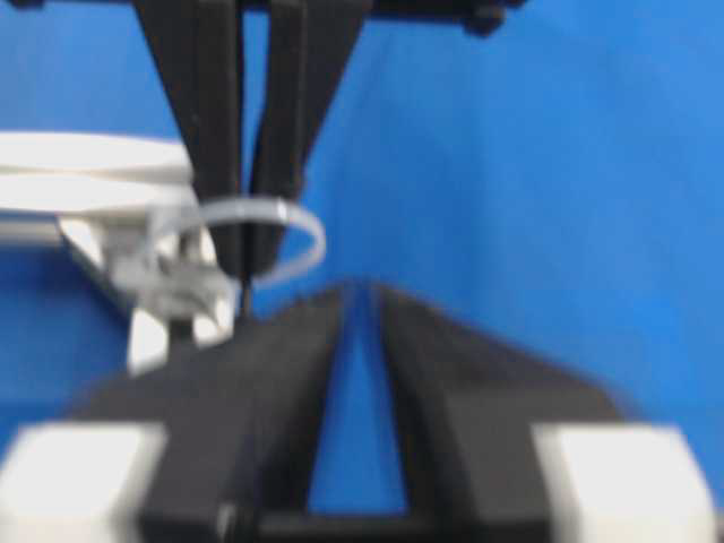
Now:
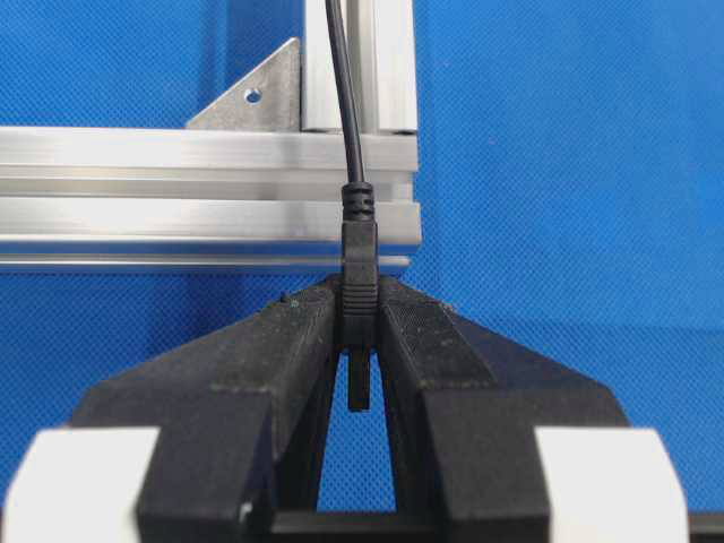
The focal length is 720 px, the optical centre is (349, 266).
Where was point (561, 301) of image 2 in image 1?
out of view
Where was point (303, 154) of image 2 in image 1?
out of view
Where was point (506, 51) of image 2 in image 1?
out of view
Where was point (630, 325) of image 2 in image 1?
out of view
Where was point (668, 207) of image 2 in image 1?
out of view
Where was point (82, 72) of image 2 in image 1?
out of view
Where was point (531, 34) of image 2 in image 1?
out of view
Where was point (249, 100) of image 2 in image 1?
out of view
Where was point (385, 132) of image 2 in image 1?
out of view
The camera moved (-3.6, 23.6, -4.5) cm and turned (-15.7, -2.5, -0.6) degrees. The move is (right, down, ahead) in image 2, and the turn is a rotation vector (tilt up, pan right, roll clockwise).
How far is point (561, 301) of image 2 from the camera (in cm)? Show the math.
In image 1: out of view, so can't triangulate
Depth by eye ≈ 20.5 cm
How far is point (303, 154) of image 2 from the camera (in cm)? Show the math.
In image 1: out of view, so can't triangulate
Depth by eye ≈ 18.4 cm
